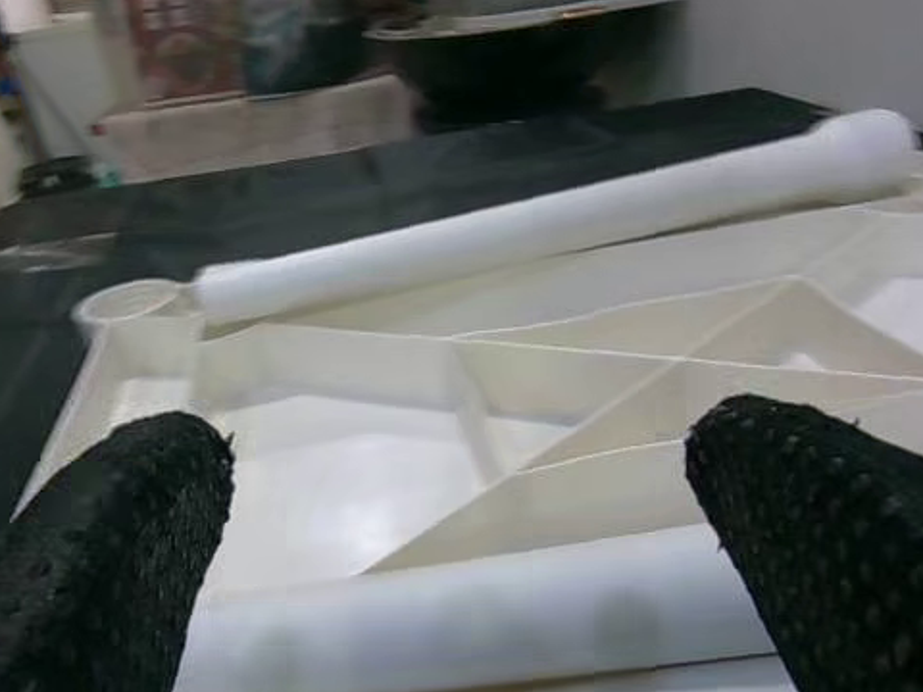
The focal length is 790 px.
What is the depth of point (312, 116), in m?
1.223
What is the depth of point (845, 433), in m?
0.083
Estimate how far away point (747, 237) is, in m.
0.404
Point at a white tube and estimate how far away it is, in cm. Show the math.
Position in the image: (852, 158)
Opposite edges: (200, 297), (915, 144)
Span in the image = sqrt((915 - 200)^2 + (297 - 144)^2) = 731 px
Actual span ≈ 38.1 cm
Distance = focal length * actual span / span in the image = 790 * 38.1 / 731 = 41.2 cm
